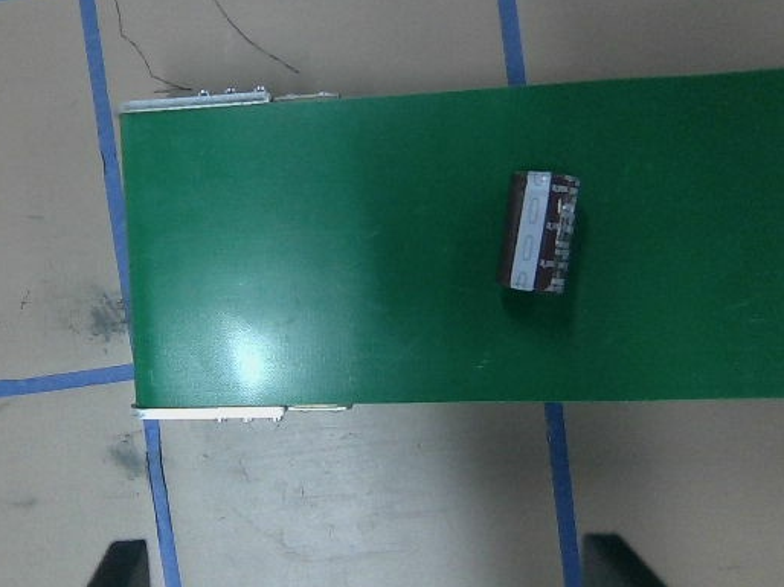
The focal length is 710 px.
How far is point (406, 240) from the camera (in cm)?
34.3
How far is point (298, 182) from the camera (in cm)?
34.7
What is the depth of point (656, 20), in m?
0.39
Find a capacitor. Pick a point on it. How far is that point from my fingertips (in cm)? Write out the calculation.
Where the fingertips would meet: pixel (359, 553), depth ≈ 16.0 cm
Capacitor: pixel (536, 252), depth ≈ 31.3 cm
Ahead = object depth − fingertip depth = 31.3 − 16.0 = 15.3 cm
Right of the fingertips ≈ 9.0 cm
Down from the fingertips ≈ -7.8 cm
Straight-line distance = √(ahead² + right² + down²) = √(15.3² + 9.0² + (-7.8)²) = 19.4 cm
